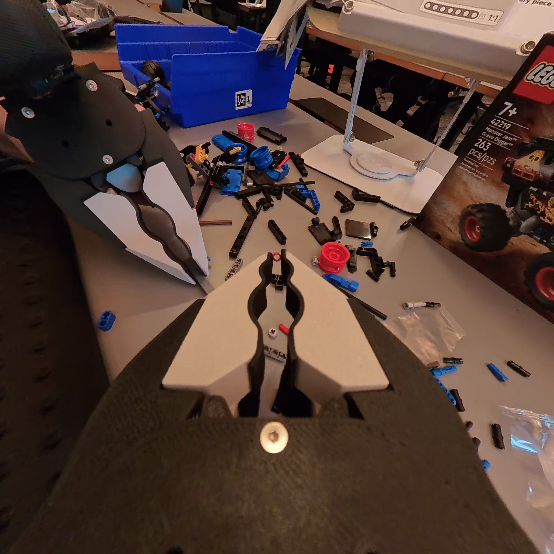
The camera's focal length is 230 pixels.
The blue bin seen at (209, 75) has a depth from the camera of 392 millimeters.
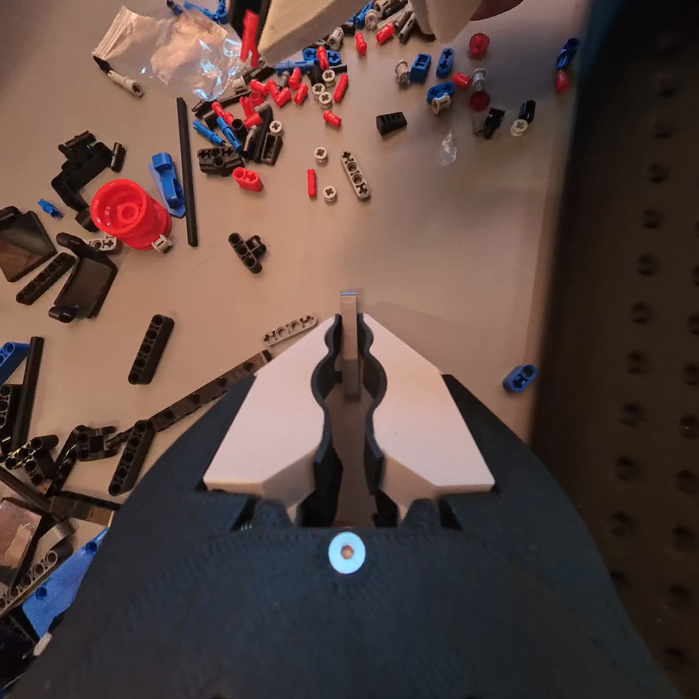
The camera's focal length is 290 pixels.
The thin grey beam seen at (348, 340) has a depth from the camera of 148 millimeters.
